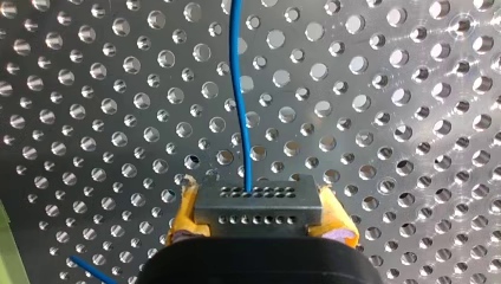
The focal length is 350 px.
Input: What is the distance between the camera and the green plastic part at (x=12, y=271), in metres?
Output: 0.25
